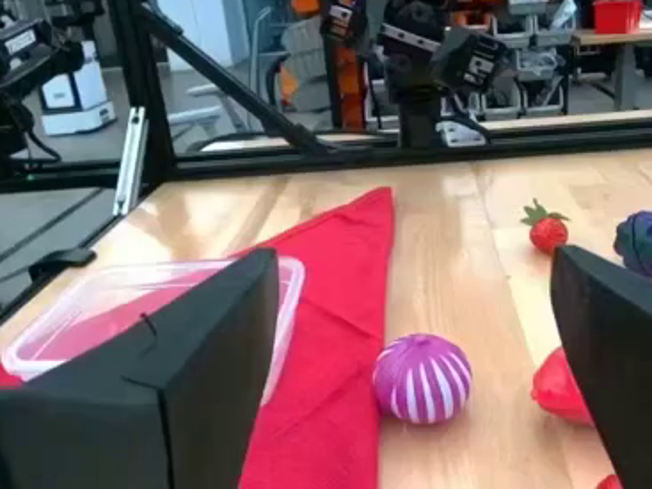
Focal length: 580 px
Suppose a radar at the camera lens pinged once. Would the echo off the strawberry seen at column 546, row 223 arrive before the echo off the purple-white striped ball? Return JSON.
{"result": "no"}
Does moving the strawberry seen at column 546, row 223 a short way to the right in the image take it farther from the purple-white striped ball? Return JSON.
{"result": "yes"}
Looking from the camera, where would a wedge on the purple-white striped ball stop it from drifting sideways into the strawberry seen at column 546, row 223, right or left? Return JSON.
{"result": "right"}
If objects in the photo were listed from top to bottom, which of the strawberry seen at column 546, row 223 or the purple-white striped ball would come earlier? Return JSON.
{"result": "the strawberry"}
